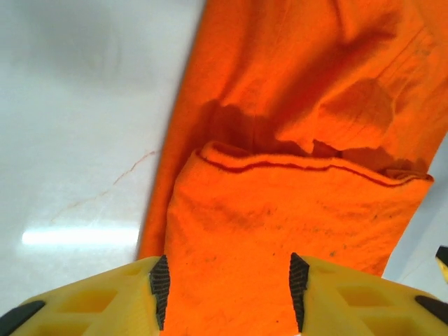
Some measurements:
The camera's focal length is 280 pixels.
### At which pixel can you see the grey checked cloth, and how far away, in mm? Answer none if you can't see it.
none

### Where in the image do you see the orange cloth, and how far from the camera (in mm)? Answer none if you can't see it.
x=294, y=210, 214 mm

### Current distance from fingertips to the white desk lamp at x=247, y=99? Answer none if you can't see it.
none

